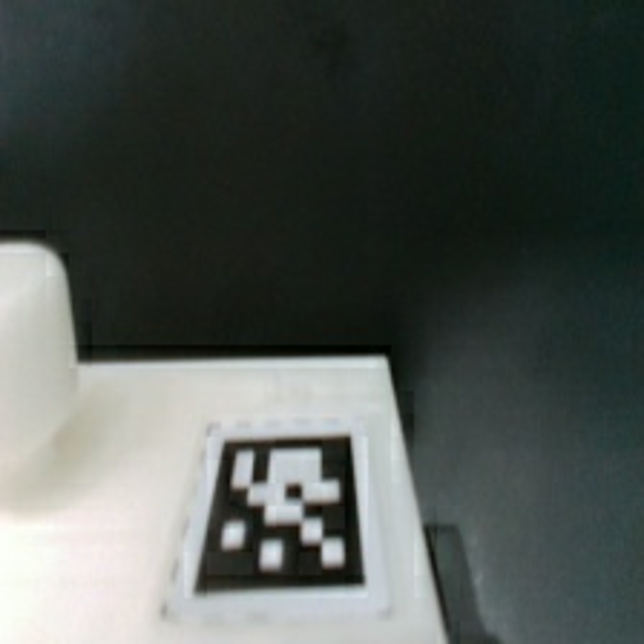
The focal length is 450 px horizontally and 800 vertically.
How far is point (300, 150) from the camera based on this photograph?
93 mm

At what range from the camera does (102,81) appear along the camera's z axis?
0.297 ft

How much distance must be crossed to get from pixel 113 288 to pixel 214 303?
0.02 meters

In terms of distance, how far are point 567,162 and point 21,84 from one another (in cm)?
11.1

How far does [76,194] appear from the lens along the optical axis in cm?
9.5

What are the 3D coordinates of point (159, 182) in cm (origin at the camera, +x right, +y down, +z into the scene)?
(-3.4, -1.6, 9.4)

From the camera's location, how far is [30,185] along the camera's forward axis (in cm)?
9.5

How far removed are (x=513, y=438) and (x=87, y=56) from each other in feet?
0.33

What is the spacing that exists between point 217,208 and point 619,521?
0.327 feet

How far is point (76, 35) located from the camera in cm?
9.0

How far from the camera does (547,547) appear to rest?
10.7 centimetres

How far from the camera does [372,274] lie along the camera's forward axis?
0.10 meters

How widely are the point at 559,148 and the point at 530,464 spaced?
40 millimetres

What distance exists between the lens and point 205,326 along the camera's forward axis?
0.324 ft

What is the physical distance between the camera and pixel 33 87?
9.1cm

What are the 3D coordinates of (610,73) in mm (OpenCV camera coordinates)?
(57, -28, 91)

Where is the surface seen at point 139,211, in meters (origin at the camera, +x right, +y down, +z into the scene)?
(-0.039, -0.012, 0.095)
